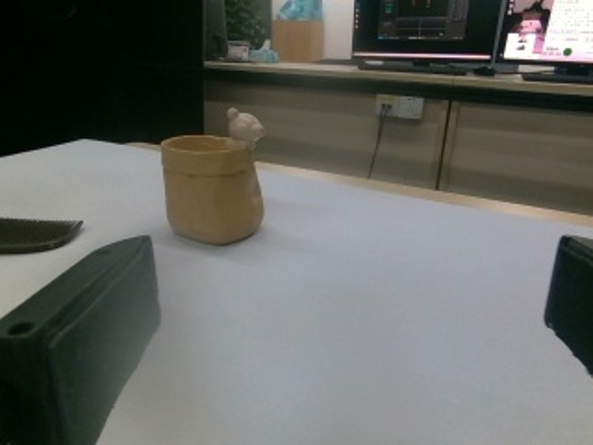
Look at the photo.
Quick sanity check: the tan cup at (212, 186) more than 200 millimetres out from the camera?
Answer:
yes
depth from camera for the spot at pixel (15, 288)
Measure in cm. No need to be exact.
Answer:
Approximately 28 centimetres.
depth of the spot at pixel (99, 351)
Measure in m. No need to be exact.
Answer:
Close to 0.07 metres.
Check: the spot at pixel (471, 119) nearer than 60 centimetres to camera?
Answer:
no
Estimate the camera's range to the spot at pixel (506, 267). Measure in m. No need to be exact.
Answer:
Around 0.30 metres.
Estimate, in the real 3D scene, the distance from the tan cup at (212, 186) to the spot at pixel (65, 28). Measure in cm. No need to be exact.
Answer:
101 centimetres
